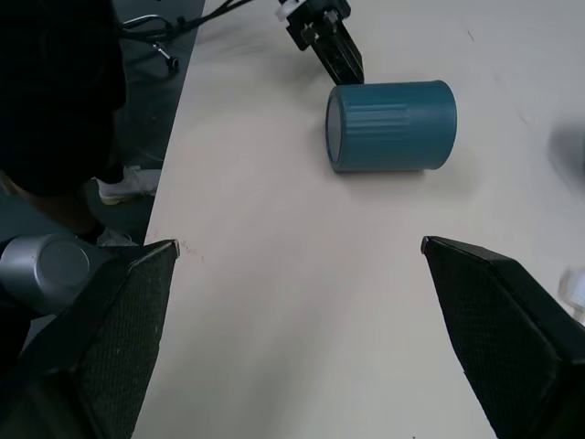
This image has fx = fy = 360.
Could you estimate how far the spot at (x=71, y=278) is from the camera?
39.2 centimeters
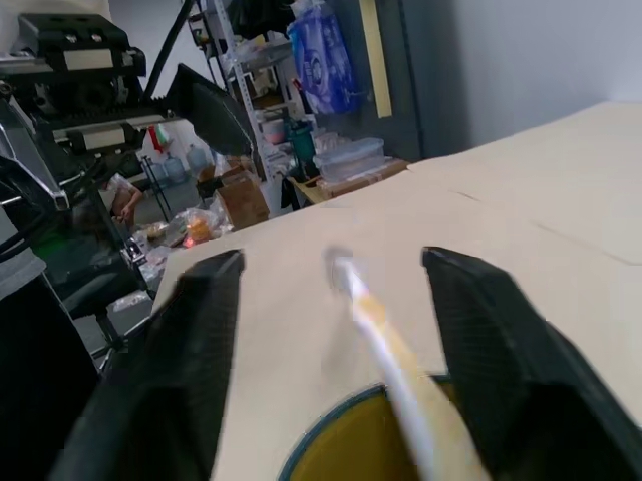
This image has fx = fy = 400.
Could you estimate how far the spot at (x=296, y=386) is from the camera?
27.6 centimeters
